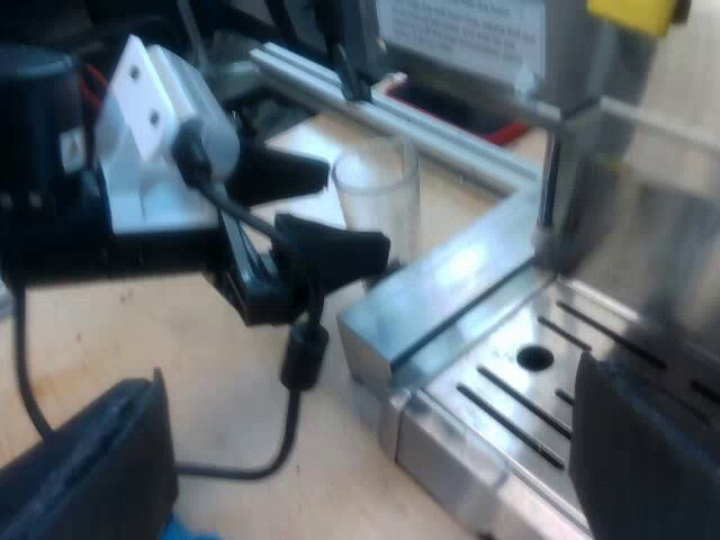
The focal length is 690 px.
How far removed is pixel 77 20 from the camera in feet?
8.875

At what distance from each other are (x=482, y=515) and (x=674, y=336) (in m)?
0.131

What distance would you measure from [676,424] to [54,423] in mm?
433

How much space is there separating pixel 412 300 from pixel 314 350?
164mm

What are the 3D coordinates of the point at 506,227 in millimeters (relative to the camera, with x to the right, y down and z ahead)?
(87, -35, 435)

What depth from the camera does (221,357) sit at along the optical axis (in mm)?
461

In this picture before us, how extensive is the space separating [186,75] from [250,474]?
0.219 m

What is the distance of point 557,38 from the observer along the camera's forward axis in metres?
0.175

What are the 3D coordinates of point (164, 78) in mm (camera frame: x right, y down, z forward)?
(-86, -86, 291)

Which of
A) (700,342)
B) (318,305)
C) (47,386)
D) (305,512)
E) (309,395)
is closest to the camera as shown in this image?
(318,305)

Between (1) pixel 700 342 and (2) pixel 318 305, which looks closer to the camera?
(2) pixel 318 305

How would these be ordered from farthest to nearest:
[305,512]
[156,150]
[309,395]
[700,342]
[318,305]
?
[309,395], [305,512], [700,342], [156,150], [318,305]

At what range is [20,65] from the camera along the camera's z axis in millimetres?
290

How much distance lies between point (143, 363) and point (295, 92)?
0.347m

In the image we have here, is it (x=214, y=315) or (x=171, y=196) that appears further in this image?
(x=214, y=315)

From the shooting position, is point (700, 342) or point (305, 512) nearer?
point (700, 342)

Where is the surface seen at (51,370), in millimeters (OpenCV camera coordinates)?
(-218, 61, 475)

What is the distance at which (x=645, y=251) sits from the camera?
1.099 ft

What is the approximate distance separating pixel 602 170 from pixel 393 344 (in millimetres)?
140

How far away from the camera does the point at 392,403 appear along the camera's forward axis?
1.149ft

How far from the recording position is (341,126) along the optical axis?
65.2 centimetres

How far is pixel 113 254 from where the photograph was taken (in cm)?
33.1

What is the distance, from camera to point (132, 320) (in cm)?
50.1
